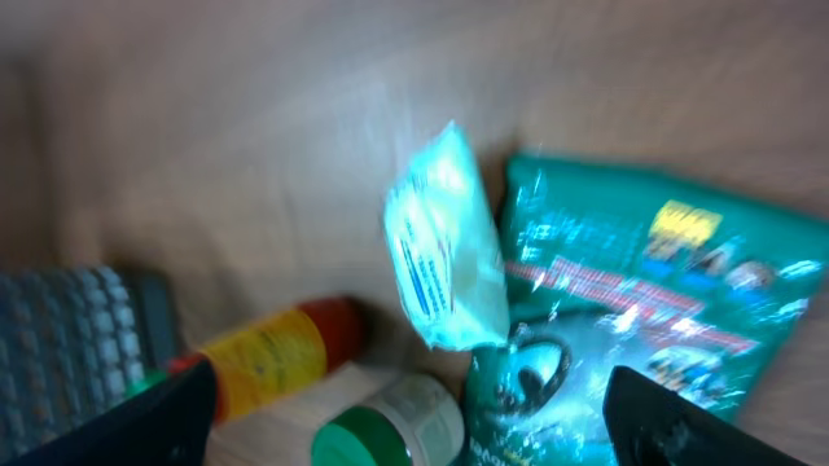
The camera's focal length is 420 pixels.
Along the approach axis only, how far from the fingertips to the bottle at <277, 355>?
Approximately 5.4 inches.
How far apart sideways are the gripper tips and the green pouch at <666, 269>, and in what direction?
My estimate is 4.6 inches to the right.
Left or right of the claw is the bottle at <277, 355>?
Left, I think.
